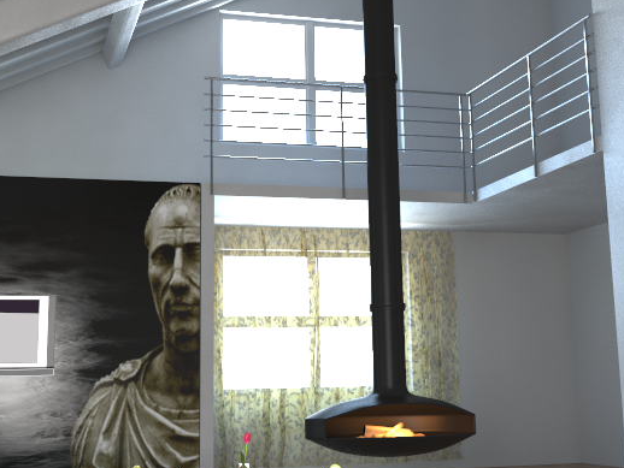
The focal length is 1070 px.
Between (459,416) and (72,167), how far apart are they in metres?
4.99

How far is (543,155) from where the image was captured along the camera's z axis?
12.1 m

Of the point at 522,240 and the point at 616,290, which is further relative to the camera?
the point at 522,240

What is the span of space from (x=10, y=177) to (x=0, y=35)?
174 centimetres

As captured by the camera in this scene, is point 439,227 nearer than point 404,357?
No

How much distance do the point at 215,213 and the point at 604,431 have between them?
15.4 feet

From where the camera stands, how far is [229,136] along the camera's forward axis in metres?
11.2

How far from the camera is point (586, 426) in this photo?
38.0ft

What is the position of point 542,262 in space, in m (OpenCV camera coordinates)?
(2.57, 0.32, 11.89)

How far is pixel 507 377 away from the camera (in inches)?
456

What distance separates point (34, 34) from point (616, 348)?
6695 millimetres

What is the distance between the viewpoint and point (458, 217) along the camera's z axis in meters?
10.7

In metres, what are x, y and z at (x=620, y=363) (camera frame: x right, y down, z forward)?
(2.16, 0.91, 7.47)

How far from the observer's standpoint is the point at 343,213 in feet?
33.9

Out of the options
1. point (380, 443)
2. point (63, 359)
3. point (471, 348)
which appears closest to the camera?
point (380, 443)

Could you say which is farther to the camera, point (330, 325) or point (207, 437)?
point (330, 325)

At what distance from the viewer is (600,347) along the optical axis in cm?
1129

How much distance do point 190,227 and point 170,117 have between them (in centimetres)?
219

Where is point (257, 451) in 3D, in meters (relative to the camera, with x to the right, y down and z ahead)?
(-0.74, 2.95, 14.72)

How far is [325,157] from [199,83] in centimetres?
154

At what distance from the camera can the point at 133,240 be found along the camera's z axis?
900cm

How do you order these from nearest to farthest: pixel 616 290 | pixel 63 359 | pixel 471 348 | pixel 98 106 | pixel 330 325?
pixel 616 290 → pixel 63 359 → pixel 98 106 → pixel 471 348 → pixel 330 325

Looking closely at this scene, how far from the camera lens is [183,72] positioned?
11075 mm
